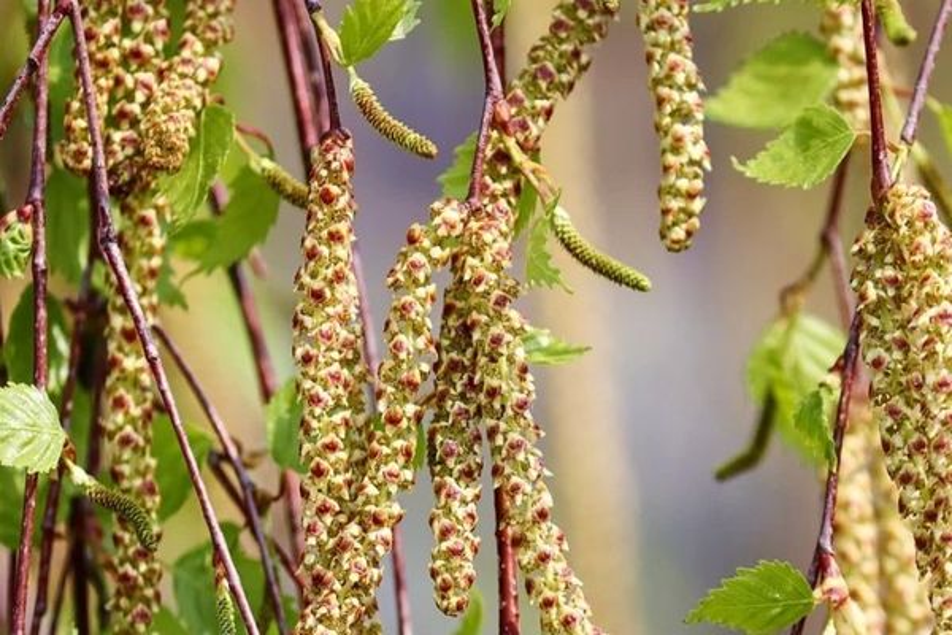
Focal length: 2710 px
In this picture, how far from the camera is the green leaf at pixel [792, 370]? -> It's 45.4 centimetres away.
